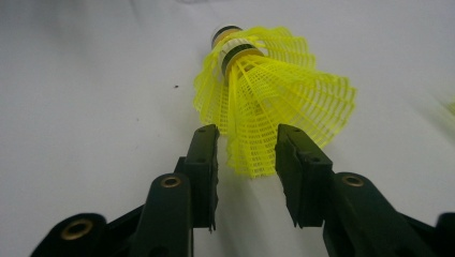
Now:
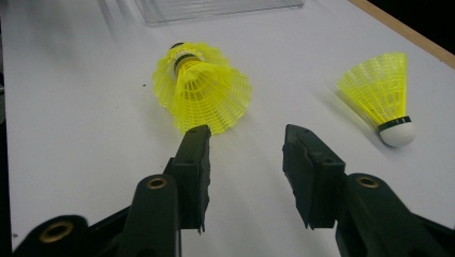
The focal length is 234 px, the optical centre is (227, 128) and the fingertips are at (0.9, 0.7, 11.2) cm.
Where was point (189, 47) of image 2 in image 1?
[246, 34]
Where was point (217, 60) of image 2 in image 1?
[290, 56]
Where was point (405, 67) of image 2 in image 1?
out of view
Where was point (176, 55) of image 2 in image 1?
[227, 45]
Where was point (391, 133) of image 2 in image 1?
out of view
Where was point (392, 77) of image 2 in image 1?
out of view
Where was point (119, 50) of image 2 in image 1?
[144, 35]
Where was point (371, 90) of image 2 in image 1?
out of view
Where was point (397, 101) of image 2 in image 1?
out of view
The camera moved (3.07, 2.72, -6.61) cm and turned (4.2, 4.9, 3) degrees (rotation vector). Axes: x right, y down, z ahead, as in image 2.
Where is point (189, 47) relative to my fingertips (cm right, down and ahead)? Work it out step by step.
In image 1: (246, 34)
Lens distortion: small
With the camera's turn undone = (246, 34) rotated by (-4.2, -4.9, -3) degrees = (221, 53)
Shift in x = 221 - 189 = 32 px
Pixels from centre = 221 - 227 = -6 px
Depth = (focal length * move right - pixels from centre * move ahead) / shift = (234 * 3.07 - (-6) * (-6.61)) / 32 = (718.38 - 39.66) / 32 = 678.72 / 32 = 21.2 cm
Right of the camera = (x - centre x) * depth / focal length = (189 - 227) * 21.2 / 234 = -3.4 cm
Down from the camera = (y - centre y) * depth / focal length = (47 - 128) * 21.2 / 234 = -7.3 cm
Offset = (right, down, depth) - fingertips = (-3.4, -7.3, 21.2) - (0.9, 0.7, 11.2) = (-4.3, -8.0, 10.0) cm
Would the fingertips close on that exact spot? no
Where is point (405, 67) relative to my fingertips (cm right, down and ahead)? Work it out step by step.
In image 1: out of view, so can't triangulate
Estimated depth: about 21.3 cm
Right of the camera: about 16.4 cm
Down from the camera: about -5.6 cm
Offset = (right, down, depth) - fingertips = (16.4, -5.6, 21.3) - (0.9, 0.7, 11.2) = (15.5, -6.3, 10.1) cm
Would the fingertips close on that exact spot? no
